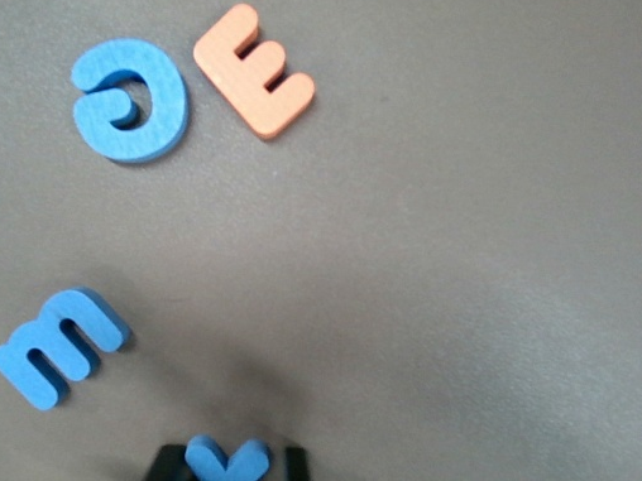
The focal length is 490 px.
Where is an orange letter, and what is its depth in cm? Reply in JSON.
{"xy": [240, 78], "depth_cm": 13.3}
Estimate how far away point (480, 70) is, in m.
0.14
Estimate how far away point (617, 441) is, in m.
0.15
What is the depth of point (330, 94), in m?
0.14
